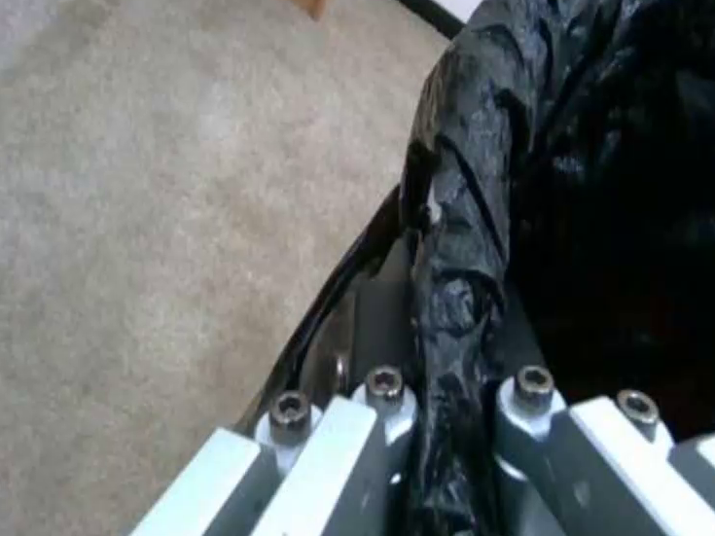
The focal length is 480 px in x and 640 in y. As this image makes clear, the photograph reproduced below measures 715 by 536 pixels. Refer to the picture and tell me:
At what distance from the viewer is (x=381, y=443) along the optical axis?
0.278 ft

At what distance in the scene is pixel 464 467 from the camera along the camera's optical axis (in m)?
0.087

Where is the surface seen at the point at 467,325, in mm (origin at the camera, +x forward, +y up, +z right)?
(96, -9, 23)

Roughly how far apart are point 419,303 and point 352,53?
917 mm

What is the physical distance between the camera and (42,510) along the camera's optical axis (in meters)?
0.346

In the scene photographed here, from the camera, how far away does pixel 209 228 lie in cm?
55.2

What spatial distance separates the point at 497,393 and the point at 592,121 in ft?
0.360

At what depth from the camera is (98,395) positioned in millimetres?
403

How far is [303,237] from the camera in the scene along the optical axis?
0.615 m

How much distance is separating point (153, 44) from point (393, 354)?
2.257 ft

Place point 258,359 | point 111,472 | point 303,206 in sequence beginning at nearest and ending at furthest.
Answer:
point 111,472
point 258,359
point 303,206

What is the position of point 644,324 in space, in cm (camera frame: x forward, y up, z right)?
(20.7, -1.9, 13.1)

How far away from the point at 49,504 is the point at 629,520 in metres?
0.398

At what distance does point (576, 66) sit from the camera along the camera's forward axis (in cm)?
14.5

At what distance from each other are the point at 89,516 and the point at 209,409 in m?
0.112

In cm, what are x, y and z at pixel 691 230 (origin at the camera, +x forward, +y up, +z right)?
(18.7, 1.2, 13.8)

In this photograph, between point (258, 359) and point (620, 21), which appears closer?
point (620, 21)

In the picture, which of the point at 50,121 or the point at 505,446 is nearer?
the point at 505,446

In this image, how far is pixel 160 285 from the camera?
0.483 meters

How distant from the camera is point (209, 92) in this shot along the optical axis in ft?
2.221

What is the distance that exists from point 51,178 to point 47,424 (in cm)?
20.4

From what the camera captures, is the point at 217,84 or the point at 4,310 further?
the point at 217,84

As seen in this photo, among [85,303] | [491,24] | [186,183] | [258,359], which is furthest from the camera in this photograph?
[186,183]
